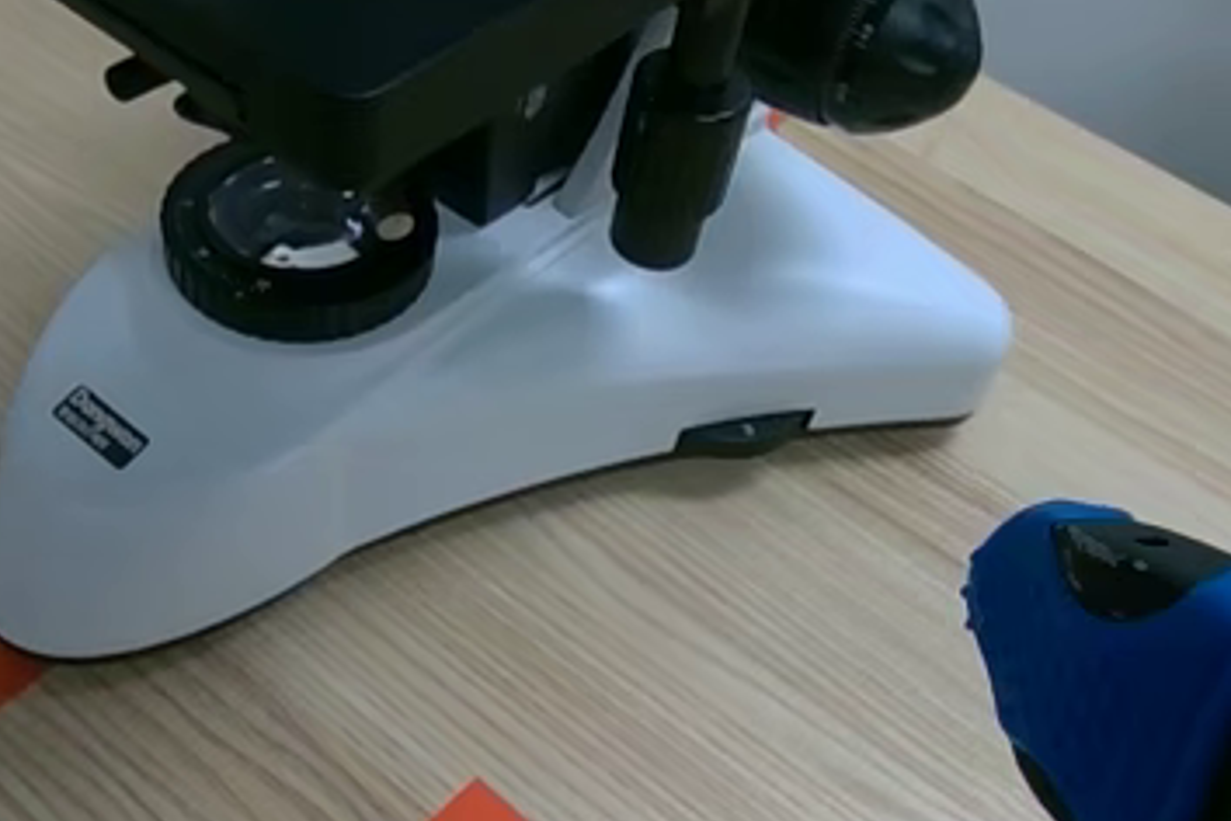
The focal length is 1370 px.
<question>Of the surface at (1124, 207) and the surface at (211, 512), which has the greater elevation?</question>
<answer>The surface at (211, 512).</answer>
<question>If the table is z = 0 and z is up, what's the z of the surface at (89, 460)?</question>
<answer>5.5 cm.</answer>
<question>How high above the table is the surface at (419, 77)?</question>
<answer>18.4 cm.</answer>
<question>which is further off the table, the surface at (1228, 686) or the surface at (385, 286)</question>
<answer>The surface at (1228, 686).</answer>
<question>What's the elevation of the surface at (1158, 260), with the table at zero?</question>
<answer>0.0 cm.</answer>
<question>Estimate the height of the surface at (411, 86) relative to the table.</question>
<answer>18.4 cm.</answer>
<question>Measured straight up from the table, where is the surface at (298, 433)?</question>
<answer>6.4 cm.</answer>
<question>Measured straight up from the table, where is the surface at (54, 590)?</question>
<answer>3.2 cm.</answer>
